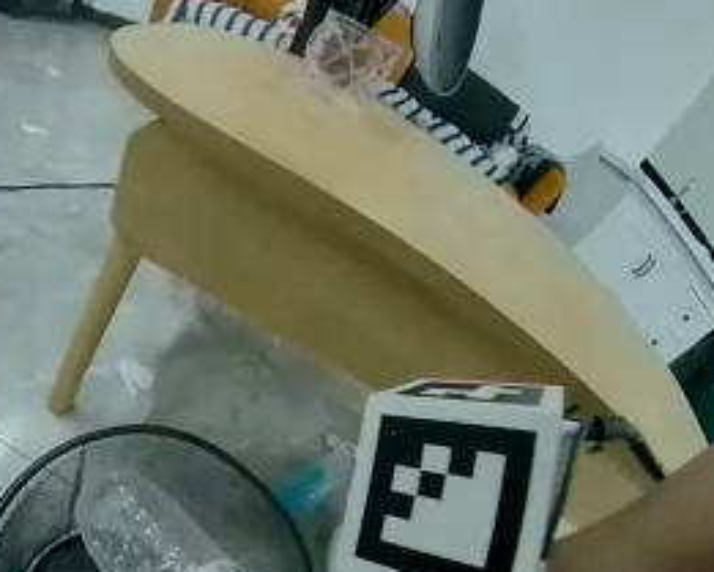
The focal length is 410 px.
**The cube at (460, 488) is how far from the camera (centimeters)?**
12.5 centimeters

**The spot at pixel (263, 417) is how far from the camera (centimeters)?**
66.2 centimeters

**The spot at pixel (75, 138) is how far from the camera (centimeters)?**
94.3 centimeters

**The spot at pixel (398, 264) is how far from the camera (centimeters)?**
26.8 centimeters

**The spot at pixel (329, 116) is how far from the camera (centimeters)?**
40.5 centimeters

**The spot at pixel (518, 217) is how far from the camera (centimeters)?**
62.1 centimeters

